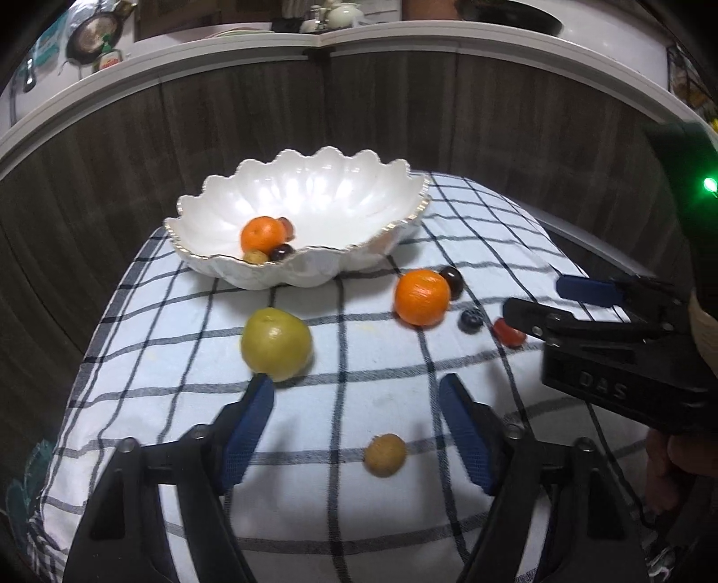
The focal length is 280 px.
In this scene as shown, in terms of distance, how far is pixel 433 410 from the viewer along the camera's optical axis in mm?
158

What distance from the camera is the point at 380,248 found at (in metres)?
0.20

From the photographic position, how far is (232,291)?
244 millimetres

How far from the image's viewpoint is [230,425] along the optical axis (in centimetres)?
7.6

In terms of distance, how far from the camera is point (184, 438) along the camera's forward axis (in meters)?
0.07

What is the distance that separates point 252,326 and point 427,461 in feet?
0.43

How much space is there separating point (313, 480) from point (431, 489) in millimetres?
66

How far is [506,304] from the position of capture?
0.15 meters

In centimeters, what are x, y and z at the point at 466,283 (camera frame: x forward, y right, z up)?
(24.3, 10.5, 2.1)

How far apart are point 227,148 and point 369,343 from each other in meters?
0.56

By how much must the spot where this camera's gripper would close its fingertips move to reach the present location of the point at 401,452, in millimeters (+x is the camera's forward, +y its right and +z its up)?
(-4, 24, -41)

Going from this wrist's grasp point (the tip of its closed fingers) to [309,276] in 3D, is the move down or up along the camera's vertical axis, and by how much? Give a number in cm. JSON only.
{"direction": "up", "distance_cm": 5.5}

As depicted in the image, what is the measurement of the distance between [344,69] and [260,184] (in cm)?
47.9

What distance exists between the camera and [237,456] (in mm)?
72

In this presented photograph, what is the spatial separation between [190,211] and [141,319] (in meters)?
0.14

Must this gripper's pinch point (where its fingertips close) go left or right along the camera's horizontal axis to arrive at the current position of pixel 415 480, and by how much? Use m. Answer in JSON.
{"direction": "right", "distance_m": 0.034}

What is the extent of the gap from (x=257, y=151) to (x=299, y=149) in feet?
0.46

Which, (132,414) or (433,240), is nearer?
(132,414)

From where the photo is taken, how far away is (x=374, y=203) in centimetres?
33.5

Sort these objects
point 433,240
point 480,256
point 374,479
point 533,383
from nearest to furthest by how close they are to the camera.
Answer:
1. point 374,479
2. point 533,383
3. point 480,256
4. point 433,240

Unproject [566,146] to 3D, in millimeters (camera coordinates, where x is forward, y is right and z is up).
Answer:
(345, 408, 307)

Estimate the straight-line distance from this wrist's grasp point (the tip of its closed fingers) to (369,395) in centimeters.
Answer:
4.7

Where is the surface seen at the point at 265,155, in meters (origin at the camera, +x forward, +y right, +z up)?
(0.585, -0.220, 0.371)

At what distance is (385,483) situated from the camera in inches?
5.02

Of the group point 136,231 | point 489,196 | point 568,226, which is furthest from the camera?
point 568,226

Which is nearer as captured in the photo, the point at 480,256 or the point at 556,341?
the point at 556,341

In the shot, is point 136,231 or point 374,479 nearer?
point 374,479
